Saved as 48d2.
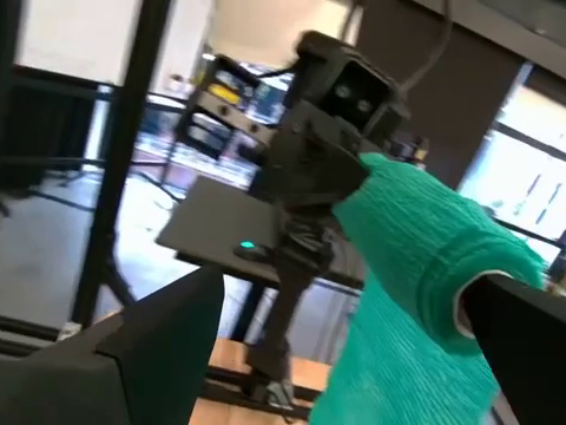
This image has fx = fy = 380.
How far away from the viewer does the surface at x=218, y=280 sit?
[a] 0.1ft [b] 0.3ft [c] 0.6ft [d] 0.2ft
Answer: b
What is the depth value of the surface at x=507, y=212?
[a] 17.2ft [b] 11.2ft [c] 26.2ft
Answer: b
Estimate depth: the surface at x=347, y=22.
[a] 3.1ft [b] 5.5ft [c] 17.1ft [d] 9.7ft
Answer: d
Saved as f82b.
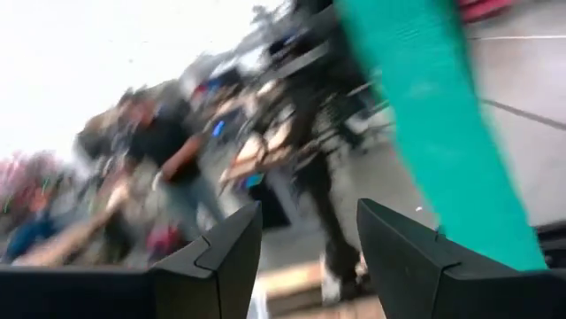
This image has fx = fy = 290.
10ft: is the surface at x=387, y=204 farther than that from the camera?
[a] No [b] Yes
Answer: a
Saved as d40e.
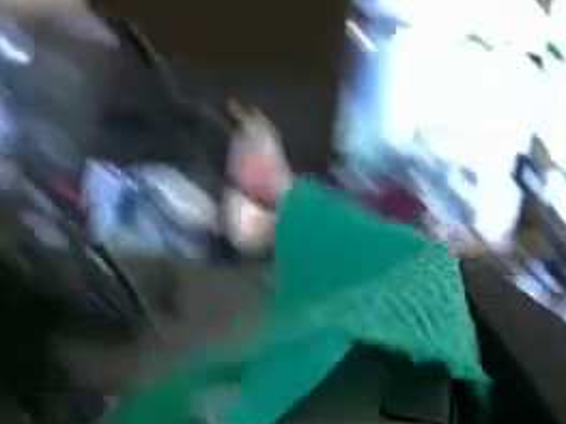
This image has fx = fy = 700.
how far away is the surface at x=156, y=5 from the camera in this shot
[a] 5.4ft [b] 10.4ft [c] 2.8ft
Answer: b
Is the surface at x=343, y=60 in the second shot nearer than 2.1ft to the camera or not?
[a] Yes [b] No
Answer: a
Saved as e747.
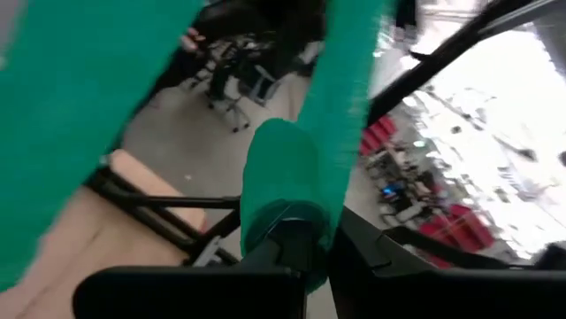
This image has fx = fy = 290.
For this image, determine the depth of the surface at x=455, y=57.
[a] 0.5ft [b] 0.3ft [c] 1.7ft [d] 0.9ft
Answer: c
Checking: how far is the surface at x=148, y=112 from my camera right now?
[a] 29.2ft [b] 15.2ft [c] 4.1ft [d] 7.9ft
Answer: d
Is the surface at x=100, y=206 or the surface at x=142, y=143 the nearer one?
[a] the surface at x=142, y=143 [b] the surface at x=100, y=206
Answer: b
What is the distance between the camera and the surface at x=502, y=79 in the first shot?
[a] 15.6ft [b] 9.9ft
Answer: b
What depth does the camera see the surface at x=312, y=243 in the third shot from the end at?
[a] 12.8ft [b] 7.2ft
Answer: b
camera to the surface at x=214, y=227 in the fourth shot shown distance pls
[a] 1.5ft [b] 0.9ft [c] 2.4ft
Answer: c
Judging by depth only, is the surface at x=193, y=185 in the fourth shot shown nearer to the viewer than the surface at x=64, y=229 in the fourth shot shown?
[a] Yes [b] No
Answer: b
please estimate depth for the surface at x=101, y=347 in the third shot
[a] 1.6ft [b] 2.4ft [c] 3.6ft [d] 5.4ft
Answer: c
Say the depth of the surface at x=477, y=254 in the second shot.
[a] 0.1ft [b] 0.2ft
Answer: b
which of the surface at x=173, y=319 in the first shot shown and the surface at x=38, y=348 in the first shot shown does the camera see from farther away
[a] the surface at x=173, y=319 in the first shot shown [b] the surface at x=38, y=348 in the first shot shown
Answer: b
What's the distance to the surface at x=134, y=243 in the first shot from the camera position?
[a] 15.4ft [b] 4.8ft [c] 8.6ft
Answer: c
